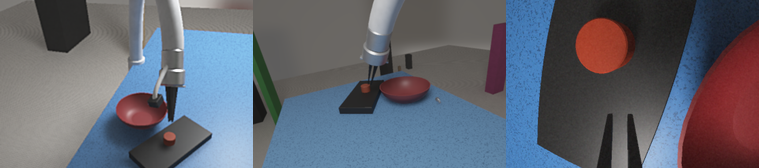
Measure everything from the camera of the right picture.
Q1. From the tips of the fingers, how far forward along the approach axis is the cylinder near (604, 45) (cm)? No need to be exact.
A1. Roughly 4cm.

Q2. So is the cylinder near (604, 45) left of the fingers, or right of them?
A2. Pretty sure it's left.

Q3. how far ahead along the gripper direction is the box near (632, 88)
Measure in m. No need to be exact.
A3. That'd be 0.04m.

